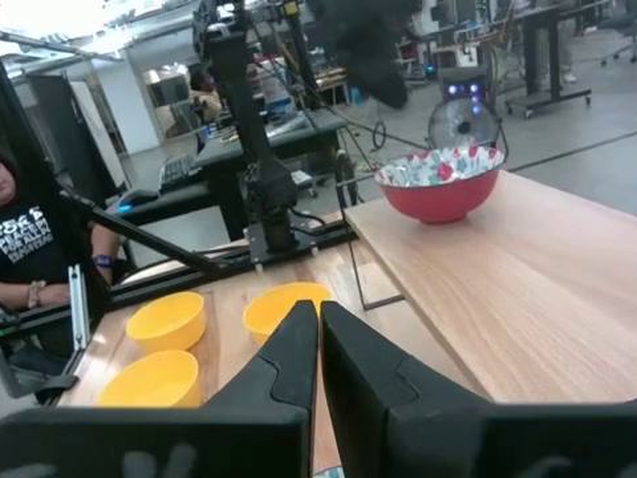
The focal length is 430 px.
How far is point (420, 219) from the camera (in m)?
0.418
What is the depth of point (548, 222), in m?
0.375
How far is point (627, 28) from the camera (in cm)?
468.0
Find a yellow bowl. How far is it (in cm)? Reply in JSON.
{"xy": [171, 329], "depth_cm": 59.8}
